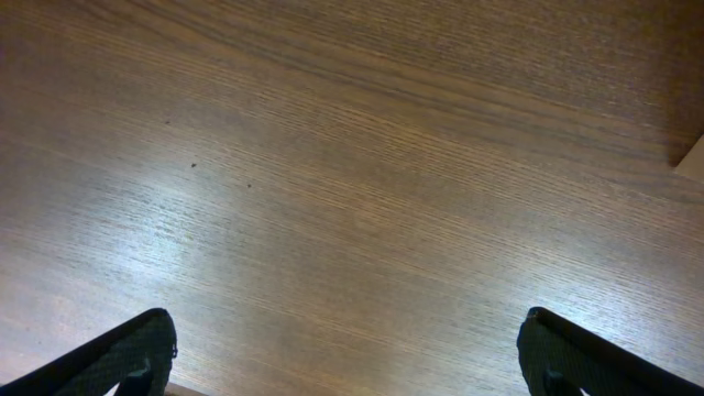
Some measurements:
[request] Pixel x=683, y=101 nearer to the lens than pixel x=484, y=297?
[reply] yes
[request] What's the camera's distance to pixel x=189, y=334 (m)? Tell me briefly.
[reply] I'd estimate 0.305 m.
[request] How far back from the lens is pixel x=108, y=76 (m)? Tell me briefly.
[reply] 0.235 m, roughly.
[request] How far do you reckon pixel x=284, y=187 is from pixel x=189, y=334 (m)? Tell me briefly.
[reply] Looks like 0.168 m.
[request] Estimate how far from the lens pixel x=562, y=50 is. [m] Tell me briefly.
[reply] 0.192 m.
